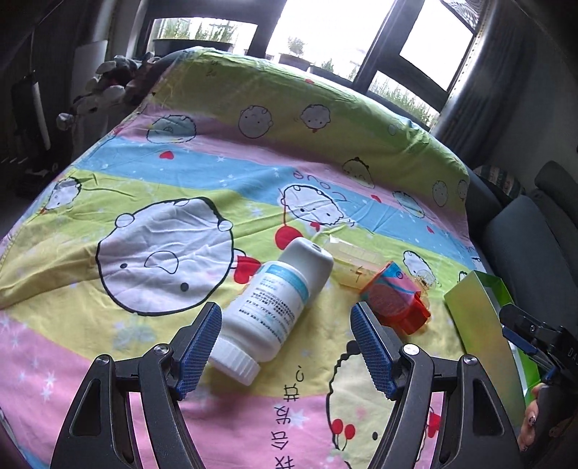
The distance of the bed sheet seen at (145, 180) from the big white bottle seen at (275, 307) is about 256 millimetres.
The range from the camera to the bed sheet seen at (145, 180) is 257 millimetres.
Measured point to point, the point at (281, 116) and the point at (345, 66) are 913 millimetres apart.
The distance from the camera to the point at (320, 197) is 364 millimetres.
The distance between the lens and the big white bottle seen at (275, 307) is 154 millimetres.
